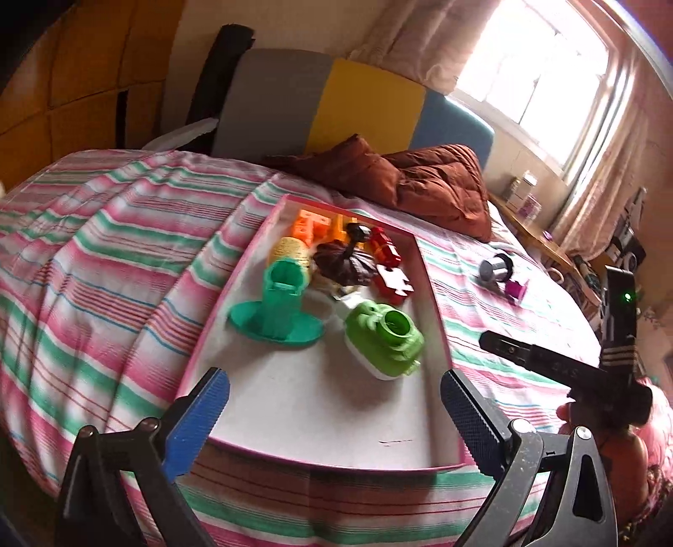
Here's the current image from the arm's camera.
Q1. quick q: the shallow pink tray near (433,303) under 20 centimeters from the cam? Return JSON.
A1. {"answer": false}

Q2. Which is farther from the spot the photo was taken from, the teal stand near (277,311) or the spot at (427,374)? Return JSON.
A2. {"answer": "spot at (427,374)"}

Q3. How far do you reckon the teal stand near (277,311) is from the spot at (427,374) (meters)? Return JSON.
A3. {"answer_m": 0.147}

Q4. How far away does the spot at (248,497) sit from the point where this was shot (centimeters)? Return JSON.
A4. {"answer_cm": 11.5}

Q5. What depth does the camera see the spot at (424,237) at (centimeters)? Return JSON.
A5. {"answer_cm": 44.4}

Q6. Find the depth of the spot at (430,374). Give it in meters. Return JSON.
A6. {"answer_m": 0.220}

